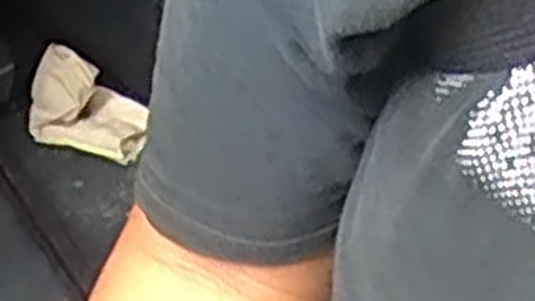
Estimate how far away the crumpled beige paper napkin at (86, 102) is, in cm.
98.0
